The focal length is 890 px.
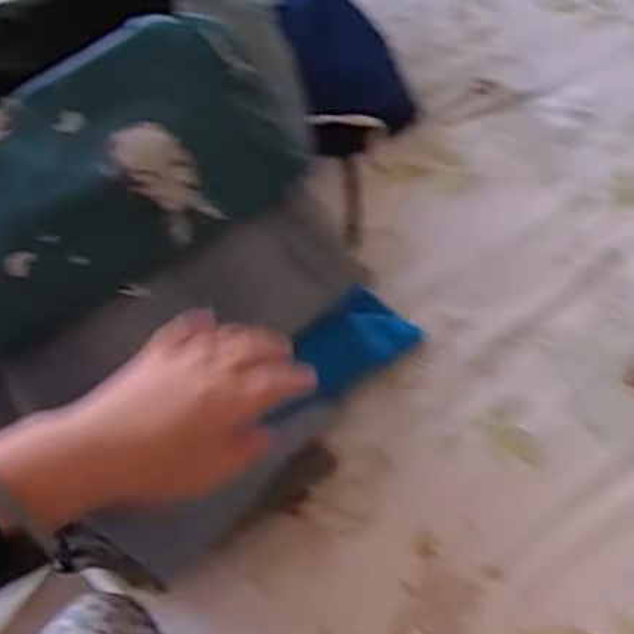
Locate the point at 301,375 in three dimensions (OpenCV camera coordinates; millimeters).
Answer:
(-10, 37, 554)

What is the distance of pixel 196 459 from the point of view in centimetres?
50.4

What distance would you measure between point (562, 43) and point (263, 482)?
0.645 meters

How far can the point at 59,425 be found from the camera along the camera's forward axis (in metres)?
0.467

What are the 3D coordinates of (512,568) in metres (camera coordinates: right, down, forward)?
(0.141, 0.182, 0.636)

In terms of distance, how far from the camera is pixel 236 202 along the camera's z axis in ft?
2.224

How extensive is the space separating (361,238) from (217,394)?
1.176 ft

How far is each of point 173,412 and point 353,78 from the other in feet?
1.691

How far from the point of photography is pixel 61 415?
469 mm

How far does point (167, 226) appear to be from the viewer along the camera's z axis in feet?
2.070

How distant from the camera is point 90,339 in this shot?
2.019ft

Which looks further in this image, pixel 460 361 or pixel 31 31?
pixel 460 361

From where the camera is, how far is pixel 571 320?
0.784 meters

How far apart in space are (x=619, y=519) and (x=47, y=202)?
0.472 m

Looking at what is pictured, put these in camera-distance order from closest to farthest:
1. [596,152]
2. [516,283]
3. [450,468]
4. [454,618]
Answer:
[454,618]
[450,468]
[516,283]
[596,152]

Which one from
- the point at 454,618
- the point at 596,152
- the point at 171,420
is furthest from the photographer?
the point at 596,152

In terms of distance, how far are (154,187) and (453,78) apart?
475 mm

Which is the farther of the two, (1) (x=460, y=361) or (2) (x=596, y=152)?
(2) (x=596, y=152)

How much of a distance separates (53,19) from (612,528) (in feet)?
1.833

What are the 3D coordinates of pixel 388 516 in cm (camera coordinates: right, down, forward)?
(5.4, 15.0, 66.0)

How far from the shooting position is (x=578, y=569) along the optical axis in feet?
2.083

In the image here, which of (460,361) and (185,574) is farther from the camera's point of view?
(460,361)

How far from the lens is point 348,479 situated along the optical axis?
67.6 cm
